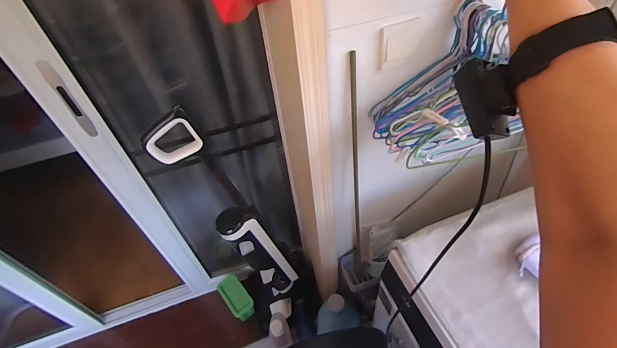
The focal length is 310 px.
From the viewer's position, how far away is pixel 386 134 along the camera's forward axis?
2.140 ft

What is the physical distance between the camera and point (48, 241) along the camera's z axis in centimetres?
174.1

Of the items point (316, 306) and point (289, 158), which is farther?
point (316, 306)

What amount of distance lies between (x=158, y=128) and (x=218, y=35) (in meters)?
0.36

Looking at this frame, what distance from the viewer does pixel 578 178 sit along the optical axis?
18.8 cm

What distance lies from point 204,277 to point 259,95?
0.91m

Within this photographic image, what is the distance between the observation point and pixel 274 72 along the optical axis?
834 millimetres

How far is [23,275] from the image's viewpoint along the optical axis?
1.42 meters

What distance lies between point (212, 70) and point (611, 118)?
0.97 meters

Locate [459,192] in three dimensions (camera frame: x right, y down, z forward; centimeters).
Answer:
(45.3, 5.5, 92.5)

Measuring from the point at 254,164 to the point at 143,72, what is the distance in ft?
1.62

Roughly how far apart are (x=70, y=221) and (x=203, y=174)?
1.09 metres

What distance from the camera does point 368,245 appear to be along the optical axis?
1.01 metres

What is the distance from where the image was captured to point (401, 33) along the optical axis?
59.2cm

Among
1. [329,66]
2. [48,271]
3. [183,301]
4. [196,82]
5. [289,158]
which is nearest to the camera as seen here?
[329,66]

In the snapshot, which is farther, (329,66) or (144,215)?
(144,215)

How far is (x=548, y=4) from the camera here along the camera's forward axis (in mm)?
216

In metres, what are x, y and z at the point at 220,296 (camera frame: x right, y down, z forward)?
(-0.405, 0.560, 1.415)

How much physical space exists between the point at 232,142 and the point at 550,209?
3.628 ft

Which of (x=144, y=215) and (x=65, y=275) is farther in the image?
(x=65, y=275)

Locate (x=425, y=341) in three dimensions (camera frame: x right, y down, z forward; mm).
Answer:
(231, 329, 607)

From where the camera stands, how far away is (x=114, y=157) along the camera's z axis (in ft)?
2.94

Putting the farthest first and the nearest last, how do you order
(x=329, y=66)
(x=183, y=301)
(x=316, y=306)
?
(x=183, y=301), (x=316, y=306), (x=329, y=66)
